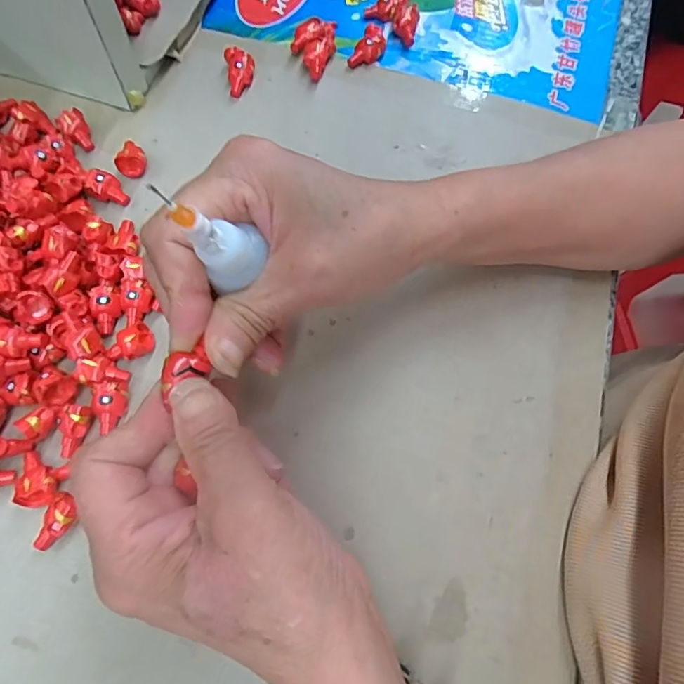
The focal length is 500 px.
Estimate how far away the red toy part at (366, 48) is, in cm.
34.4
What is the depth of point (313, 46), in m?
0.34
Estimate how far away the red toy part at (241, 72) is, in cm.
33.5
